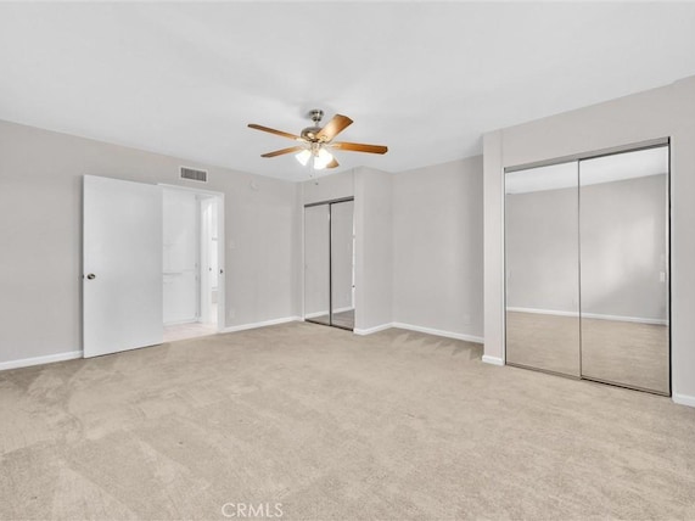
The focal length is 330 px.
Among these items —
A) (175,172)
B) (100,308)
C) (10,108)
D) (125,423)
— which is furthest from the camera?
(175,172)

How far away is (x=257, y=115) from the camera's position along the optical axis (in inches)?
128

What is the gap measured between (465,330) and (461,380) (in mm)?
1708

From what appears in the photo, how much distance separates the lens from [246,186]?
5.51 m

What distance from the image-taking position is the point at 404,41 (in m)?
2.21

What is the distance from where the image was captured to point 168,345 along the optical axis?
14.6 ft

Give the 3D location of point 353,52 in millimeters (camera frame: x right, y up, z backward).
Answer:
(38, 1429, -2305)

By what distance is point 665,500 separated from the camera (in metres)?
1.67

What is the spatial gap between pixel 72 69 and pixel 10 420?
2627 millimetres

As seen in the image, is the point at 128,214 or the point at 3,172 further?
the point at 128,214

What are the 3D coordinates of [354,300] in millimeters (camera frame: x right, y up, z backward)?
(106, -623, -5279)

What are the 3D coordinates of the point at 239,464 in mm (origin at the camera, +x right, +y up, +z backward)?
(-622, -1165, -1895)

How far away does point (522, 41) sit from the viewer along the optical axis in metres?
2.24

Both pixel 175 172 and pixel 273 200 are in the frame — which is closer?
pixel 175 172

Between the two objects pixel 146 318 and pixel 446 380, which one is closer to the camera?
pixel 446 380

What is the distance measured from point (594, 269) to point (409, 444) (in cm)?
260

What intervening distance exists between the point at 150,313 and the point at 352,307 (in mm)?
3032

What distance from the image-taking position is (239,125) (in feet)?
11.6

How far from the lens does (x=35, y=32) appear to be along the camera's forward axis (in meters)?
2.08

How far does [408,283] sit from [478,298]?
1150mm

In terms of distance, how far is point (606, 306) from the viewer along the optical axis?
3.31m

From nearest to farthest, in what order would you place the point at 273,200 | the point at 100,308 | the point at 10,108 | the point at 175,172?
the point at 10,108
the point at 100,308
the point at 175,172
the point at 273,200

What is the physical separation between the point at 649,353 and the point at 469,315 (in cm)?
200
